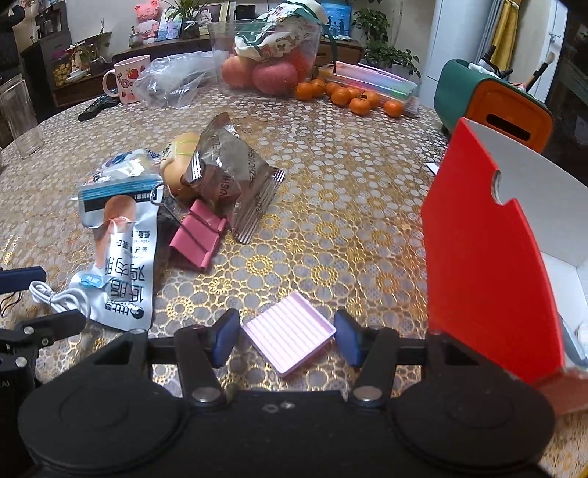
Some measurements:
Am I right that the point at (279,256) is closer to the camera than the point at (450,81), or not?
yep
please estimate depth for the point at (376,270)
In millimetres, please. Leave out the unit.
209
Let me check the distance from the point at (450,81) to the point at (279,256). In millimetres, please. Leave out the unit.
413
Let me know the depth of the point at (353,140). In millimetres, please. Leave out the unit.
348
What's the distance to the point at (261,124) from the camera position? In millimetres, please. Leave out the unit.
366
Of the point at (72,130) and the point at (209,196), which is a longer way from the camera?
point at (72,130)
In the actual world, the point at (376,270) is how far from the point at (261,124)? In millimetres, please. Leave out the unit.
274
